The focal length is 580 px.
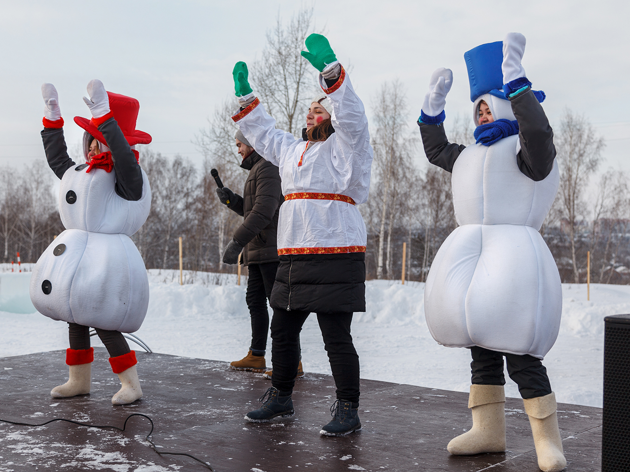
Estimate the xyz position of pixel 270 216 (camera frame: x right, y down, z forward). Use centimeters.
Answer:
(-29, -13, 390)

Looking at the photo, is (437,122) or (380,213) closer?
(437,122)

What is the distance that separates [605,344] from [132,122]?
2.85 m

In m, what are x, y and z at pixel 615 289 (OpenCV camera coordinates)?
(8.29, 1.48, 15.90)

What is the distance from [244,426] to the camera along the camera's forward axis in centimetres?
291

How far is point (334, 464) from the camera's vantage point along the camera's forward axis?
2.32m

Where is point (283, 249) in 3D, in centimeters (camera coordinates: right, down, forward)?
(-15, 6, 286)

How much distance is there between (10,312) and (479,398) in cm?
1054

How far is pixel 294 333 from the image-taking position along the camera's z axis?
2.97 m

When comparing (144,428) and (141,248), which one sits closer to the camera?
(144,428)

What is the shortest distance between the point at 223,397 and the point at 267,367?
1496 mm

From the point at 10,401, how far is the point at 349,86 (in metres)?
2.66

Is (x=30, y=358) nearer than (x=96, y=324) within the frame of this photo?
No

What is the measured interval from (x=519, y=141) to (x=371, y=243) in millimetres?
22438

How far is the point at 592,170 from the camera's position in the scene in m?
22.7

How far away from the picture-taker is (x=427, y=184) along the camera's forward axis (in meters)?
22.9

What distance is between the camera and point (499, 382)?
2.48 m

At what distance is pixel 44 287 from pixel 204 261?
23769mm

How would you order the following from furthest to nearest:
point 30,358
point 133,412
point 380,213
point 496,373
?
point 380,213, point 30,358, point 133,412, point 496,373

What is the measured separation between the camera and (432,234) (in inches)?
923

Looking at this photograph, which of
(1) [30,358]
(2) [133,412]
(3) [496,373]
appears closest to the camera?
(3) [496,373]

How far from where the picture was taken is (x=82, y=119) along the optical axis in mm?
3342

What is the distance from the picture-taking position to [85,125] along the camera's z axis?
10.9ft
